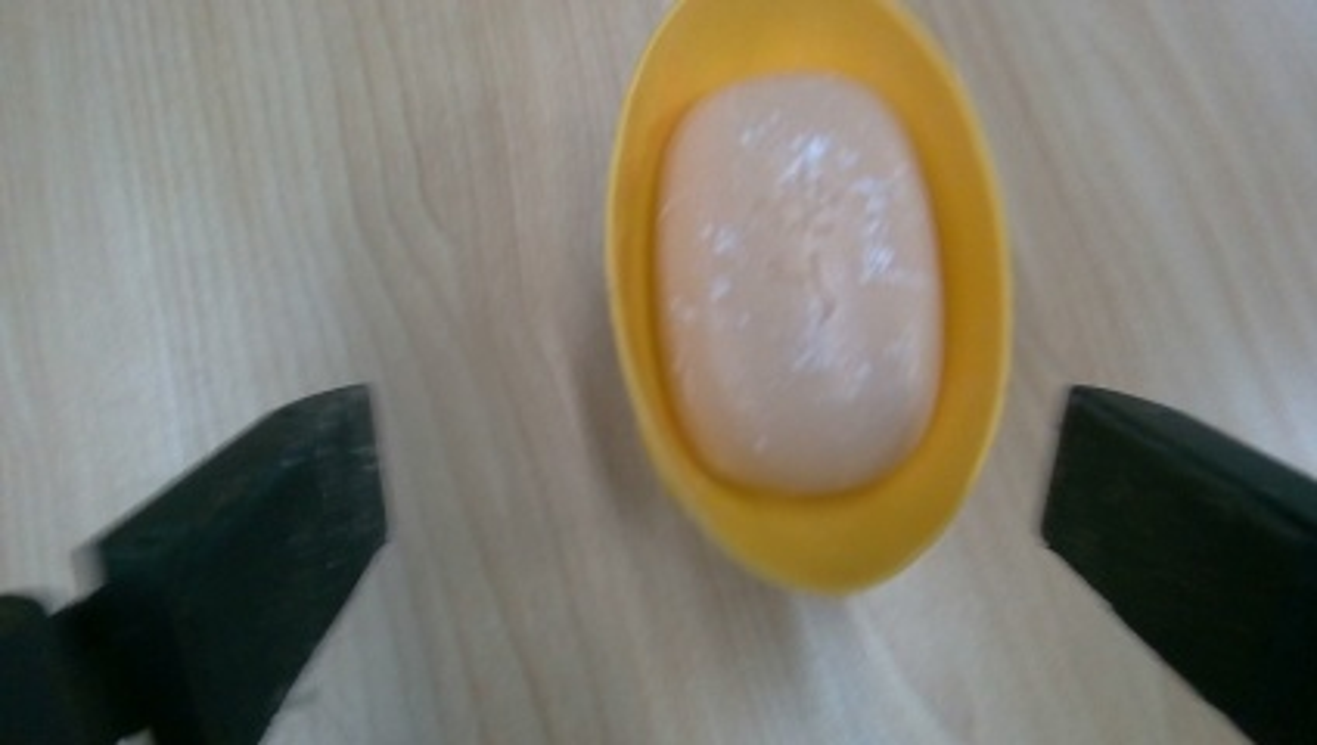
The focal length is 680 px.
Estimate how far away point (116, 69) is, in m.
0.192
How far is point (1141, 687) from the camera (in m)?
0.163
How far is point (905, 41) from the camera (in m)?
0.141
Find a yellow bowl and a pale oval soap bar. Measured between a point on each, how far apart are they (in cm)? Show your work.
Yellow bowl: pixel (824, 544), depth ≈ 12.8 cm
Pale oval soap bar: pixel (796, 246), depth ≈ 13.2 cm
Difference across the image ≈ 5.7 cm
Depth difference = 13.2 - 12.8 = 0.4 cm
Total distance = √(difference across the image² + depth difference²) = √(5.7² + 0.4²) = 5.7 cm
